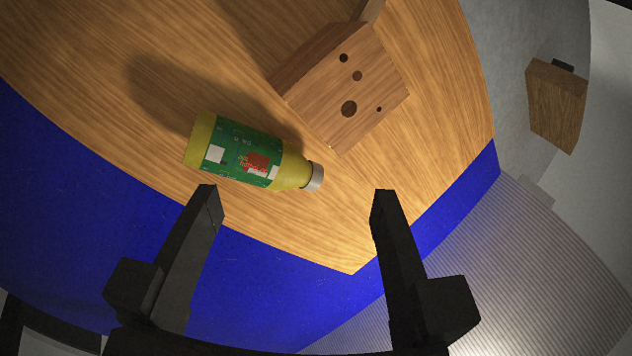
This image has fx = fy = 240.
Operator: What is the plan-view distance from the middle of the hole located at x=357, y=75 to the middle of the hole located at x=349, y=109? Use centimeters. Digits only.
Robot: 2.5
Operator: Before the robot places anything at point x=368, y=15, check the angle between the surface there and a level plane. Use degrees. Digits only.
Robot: 1
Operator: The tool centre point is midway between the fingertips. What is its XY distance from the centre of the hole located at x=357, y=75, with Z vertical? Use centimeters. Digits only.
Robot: 7.9
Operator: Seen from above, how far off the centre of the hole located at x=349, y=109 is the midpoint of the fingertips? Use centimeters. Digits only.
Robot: 6.2
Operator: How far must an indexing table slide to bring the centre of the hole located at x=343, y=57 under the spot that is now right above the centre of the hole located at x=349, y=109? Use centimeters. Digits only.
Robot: 3.7
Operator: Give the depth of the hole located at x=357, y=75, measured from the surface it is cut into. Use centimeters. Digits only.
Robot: 0.3
